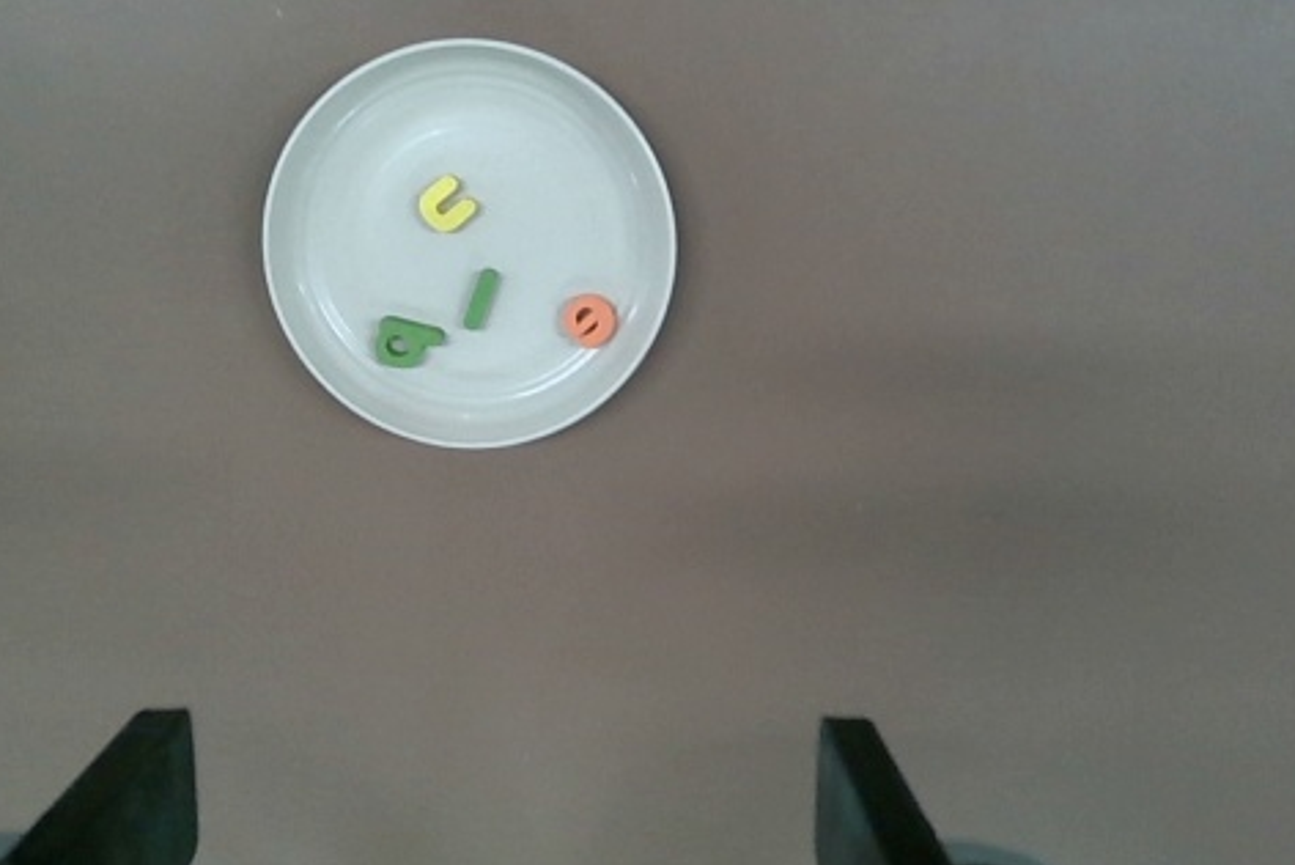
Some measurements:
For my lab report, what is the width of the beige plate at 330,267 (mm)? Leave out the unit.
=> 199
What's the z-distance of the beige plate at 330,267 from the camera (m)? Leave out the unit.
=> 0.528
